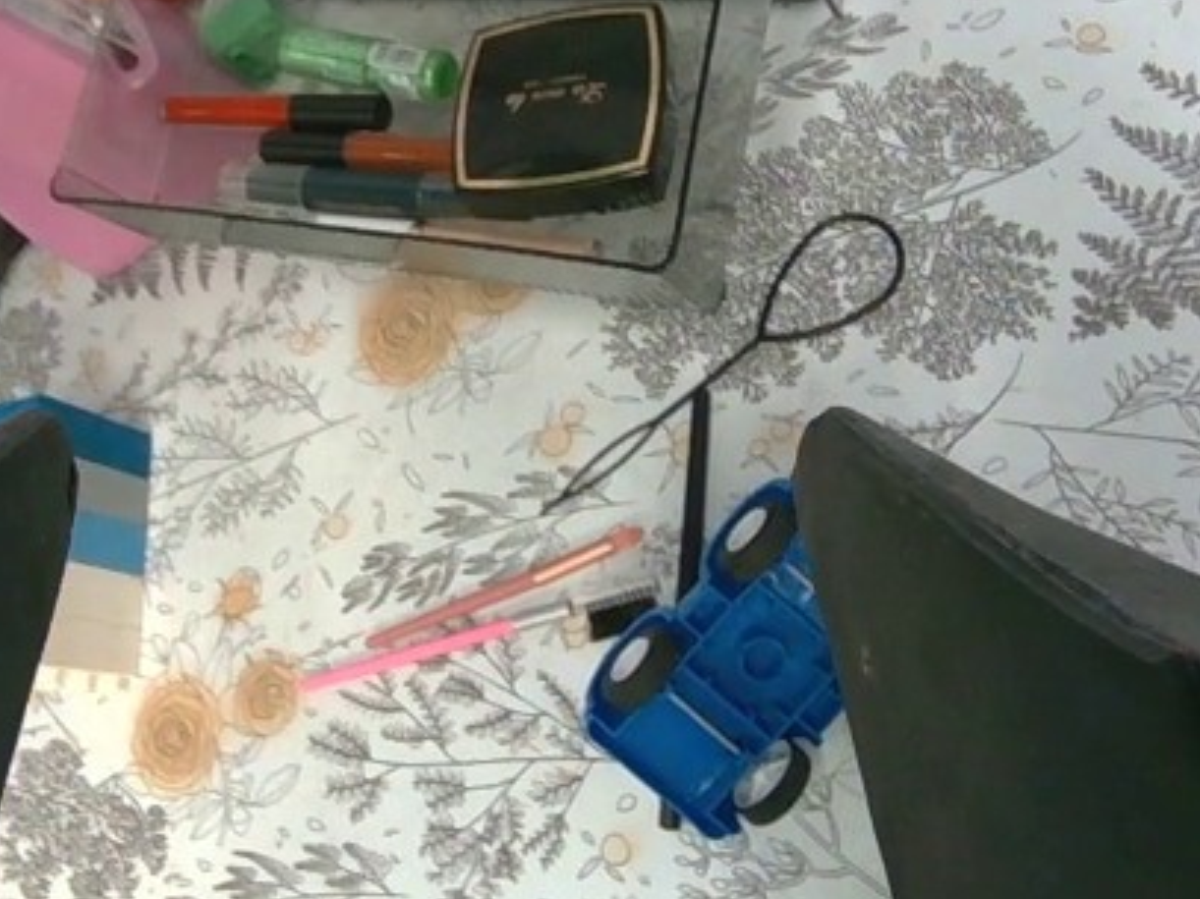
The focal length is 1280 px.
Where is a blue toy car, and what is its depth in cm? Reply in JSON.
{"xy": [709, 697], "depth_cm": 34.8}
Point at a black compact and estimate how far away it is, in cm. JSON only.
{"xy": [561, 122], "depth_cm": 38.3}
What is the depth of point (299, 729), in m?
0.445
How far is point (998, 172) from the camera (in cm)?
39.7
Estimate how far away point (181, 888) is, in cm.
44.6
